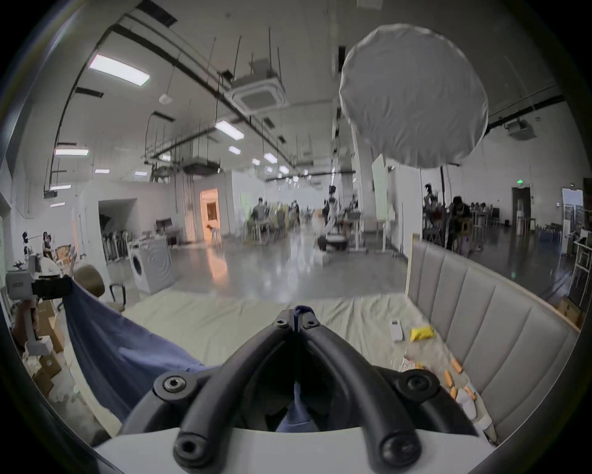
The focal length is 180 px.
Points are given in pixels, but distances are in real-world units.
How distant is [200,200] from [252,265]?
5.444 m

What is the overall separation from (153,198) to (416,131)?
8407 millimetres

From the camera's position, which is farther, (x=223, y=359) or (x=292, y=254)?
(x=292, y=254)

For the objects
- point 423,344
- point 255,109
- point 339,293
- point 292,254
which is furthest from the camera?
point 292,254

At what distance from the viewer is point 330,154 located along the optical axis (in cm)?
762.1

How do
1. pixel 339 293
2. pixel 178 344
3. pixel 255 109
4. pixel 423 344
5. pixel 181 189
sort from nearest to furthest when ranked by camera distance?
pixel 423 344
pixel 178 344
pixel 339 293
pixel 255 109
pixel 181 189

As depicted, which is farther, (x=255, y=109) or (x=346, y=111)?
(x=255, y=109)

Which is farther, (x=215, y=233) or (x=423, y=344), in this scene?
(x=215, y=233)

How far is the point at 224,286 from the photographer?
2.497 meters

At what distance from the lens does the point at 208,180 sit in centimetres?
710.2

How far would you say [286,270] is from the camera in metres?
3.110

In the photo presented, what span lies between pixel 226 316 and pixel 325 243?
130.99 inches

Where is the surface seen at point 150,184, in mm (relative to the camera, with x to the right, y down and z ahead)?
(-6186, -2230, 5487)

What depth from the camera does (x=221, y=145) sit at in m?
7.104

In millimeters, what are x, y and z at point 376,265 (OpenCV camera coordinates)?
(1421, 511, 2887)

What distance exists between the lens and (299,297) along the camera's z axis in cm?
210.4

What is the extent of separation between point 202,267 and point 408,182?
4476mm

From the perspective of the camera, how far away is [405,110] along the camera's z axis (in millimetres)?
645

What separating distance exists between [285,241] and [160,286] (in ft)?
13.691

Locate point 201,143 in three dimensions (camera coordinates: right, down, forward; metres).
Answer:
(-4.426, -4.380, 6.653)

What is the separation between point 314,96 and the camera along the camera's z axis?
4.891 meters

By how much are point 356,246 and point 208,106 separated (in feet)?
22.043

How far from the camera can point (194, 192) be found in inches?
277.12
